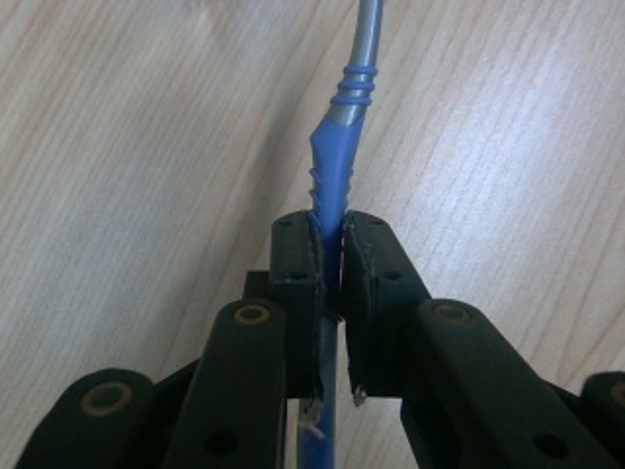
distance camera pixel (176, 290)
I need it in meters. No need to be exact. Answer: about 0.14 m
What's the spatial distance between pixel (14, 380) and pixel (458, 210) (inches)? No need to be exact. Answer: about 6 in
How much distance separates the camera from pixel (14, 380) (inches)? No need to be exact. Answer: about 5 in
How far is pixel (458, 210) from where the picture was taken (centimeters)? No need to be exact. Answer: about 14 cm
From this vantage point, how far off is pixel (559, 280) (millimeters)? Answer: about 143 mm
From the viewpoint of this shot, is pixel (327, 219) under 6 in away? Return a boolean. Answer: true
